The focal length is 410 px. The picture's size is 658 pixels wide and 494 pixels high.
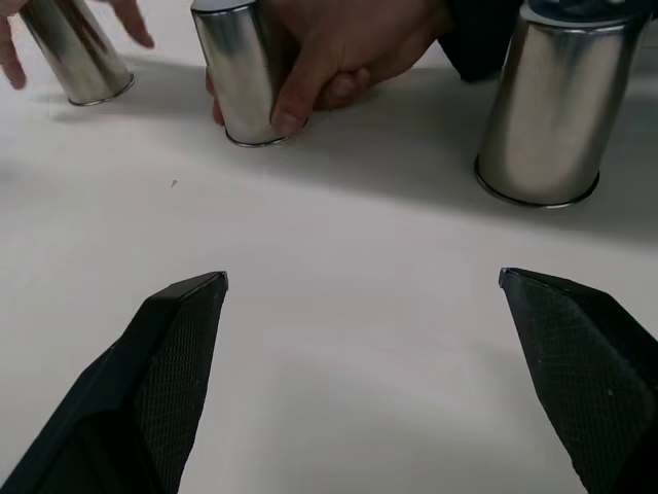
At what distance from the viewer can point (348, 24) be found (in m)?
0.237

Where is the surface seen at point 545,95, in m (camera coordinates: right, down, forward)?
(0.096, -0.065, 0.173)

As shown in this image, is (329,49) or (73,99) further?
(73,99)

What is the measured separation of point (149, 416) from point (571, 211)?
0.688 ft

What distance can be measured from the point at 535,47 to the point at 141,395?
18.7cm

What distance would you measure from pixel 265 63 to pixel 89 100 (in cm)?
19.3

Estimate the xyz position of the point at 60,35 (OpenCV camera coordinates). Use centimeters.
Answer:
(-20.8, -16.7, 31.6)

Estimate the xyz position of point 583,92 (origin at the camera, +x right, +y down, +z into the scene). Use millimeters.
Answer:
(109, -65, 168)

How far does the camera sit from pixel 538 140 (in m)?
0.186

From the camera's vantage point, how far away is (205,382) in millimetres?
85

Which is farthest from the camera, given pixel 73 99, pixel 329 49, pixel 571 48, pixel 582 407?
pixel 73 99

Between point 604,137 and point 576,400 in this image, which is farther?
point 604,137

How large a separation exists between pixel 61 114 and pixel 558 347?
1.324ft

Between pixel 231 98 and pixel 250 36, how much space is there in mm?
43

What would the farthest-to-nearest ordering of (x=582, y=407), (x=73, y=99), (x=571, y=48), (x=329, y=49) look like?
(x=73, y=99), (x=329, y=49), (x=571, y=48), (x=582, y=407)

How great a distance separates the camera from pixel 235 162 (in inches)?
10.55

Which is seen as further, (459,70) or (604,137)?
(459,70)

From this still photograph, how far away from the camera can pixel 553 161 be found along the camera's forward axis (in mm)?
190

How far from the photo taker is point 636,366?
6.0 cm

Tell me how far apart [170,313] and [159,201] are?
197 mm

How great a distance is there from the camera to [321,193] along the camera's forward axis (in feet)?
0.771

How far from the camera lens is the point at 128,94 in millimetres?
352

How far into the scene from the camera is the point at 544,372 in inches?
3.27
